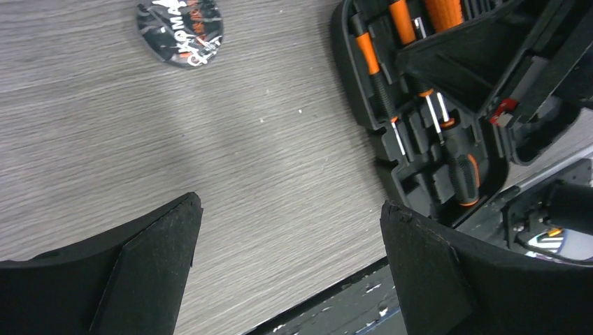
Q: Report the distance the knurled black grip at (386,105) lies ahead of the fingertips along the gripper's heading. (in millimetres)
A: 124
Q: From fingertips to the screwdriver at (363,36), what's the distance in millimetres?
A: 160
Q: Please say if the knurled black grip at (386,105) is on the left or right of the tool.
A: right
